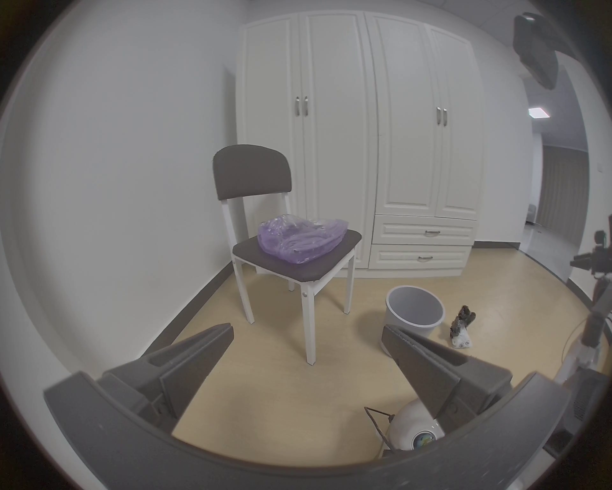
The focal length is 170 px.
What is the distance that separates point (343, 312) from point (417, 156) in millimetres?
945

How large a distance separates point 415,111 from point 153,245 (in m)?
1.476

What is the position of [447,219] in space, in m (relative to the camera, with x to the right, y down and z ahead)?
(0.896, -0.163, 0.838)

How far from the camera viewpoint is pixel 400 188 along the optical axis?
0.825m

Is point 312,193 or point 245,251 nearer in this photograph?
point 245,251

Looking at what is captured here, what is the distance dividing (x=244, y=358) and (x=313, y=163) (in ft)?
3.287

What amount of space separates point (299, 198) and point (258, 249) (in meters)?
0.509

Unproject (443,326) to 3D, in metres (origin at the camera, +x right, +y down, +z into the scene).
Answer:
(0.691, 0.407, 0.624)

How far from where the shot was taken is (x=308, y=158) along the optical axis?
83.4 cm

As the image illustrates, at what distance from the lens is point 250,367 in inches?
21.67

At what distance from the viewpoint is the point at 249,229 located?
105.1cm

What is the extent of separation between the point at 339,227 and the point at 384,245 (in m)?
0.549

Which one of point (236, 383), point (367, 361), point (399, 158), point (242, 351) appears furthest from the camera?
point (399, 158)

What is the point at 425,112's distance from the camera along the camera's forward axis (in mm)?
623

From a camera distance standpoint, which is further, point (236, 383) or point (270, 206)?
point (270, 206)

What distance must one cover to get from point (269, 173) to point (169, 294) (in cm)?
75.7

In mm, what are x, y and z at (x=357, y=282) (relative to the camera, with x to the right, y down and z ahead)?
(346, 244, 1067)

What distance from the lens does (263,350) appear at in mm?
628

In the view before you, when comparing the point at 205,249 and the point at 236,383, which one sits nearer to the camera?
the point at 236,383

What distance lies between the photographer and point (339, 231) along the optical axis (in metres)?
0.549

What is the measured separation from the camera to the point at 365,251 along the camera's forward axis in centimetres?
100.8

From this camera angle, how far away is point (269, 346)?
25.55 inches

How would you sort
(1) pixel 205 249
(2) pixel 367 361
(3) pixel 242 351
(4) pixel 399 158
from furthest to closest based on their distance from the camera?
(1) pixel 205 249, (4) pixel 399 158, (3) pixel 242 351, (2) pixel 367 361
